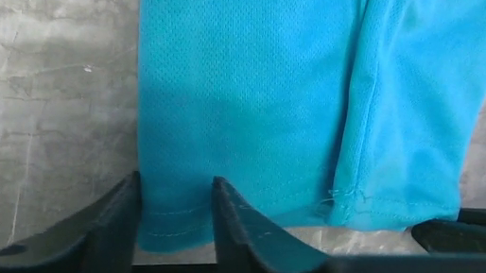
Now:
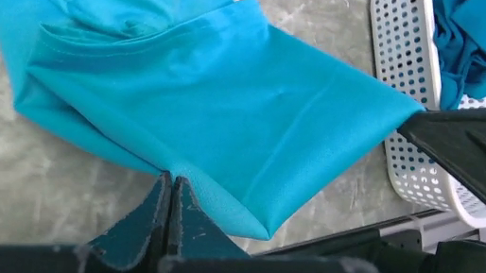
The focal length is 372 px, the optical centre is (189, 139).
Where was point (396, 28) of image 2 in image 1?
out of view
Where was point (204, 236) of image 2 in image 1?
on the gripper
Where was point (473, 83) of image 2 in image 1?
out of view
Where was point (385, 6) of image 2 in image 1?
out of view
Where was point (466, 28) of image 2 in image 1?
out of view
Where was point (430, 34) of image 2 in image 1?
out of view
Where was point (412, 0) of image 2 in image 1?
out of view
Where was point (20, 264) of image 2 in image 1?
on the gripper
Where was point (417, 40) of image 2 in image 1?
out of view
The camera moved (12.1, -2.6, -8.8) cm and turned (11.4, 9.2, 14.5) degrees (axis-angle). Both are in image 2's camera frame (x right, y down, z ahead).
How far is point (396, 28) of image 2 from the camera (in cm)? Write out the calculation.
Match in image 1: out of view, so can't triangulate
Depth ≈ 44.4 cm
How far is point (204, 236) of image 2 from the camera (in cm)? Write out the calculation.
Match in image 1: it moves with the camera, so can't triangulate
Depth ≈ 8.5 cm
